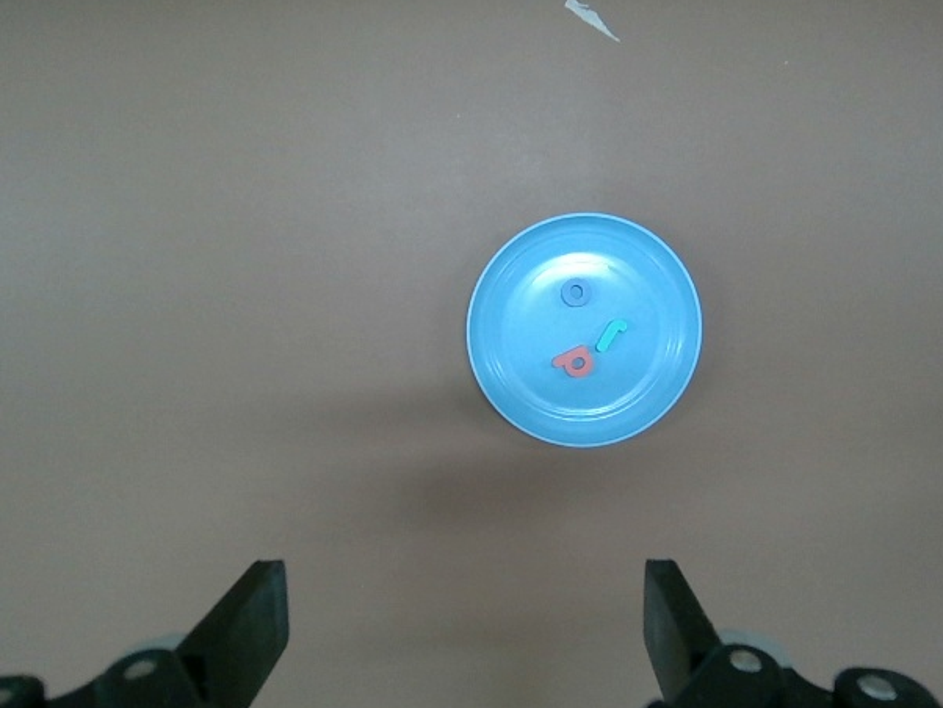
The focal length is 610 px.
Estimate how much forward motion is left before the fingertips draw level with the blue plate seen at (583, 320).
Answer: 0.368 m
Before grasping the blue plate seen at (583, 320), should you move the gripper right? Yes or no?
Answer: Yes
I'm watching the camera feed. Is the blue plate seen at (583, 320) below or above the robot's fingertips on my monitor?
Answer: Above
